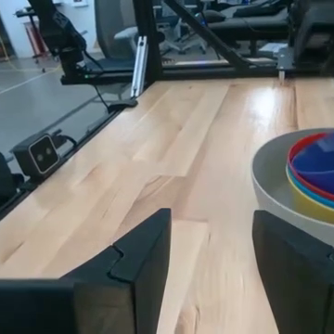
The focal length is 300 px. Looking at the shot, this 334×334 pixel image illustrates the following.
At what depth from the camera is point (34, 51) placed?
14.575 feet

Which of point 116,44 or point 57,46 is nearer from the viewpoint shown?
point 57,46

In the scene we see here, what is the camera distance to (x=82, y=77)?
0.899 metres

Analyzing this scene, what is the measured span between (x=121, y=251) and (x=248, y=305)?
19.3 cm

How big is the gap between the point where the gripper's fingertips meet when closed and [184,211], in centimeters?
22.9

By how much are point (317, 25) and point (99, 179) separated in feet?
1.029

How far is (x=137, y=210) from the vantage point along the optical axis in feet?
1.146

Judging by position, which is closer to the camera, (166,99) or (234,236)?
(234,236)

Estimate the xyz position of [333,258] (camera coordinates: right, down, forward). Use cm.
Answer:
(3.8, 2.1, 6.6)

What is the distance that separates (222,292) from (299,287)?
18.7cm

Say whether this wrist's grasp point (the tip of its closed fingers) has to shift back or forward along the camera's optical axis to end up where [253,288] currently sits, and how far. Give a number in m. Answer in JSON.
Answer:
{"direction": "forward", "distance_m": 0.131}

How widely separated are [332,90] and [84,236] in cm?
53.9

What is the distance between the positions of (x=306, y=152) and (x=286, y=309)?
0.739 feet

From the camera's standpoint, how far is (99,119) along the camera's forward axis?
0.617 metres

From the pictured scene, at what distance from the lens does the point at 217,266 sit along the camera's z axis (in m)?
0.263

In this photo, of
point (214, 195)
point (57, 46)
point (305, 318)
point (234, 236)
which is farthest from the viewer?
point (57, 46)

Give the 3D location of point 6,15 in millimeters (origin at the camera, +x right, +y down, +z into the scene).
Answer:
(-2146, -2033, 4177)

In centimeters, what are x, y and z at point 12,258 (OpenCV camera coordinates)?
(-15.5, 9.2, 31.3)

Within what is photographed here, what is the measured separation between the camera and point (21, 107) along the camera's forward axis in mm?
3341

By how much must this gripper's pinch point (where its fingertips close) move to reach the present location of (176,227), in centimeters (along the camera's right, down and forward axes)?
(-0.8, 4.3, 20.7)

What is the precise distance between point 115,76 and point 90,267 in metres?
0.858

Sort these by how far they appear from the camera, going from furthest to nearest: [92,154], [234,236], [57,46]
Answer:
[57,46] > [92,154] > [234,236]

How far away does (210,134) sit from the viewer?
1.605 ft

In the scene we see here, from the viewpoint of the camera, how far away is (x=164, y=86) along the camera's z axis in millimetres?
749

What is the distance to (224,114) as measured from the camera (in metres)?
0.549

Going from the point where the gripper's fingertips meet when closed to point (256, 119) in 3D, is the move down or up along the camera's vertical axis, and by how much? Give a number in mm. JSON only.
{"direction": "up", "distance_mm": 102}

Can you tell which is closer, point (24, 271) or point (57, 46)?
point (24, 271)
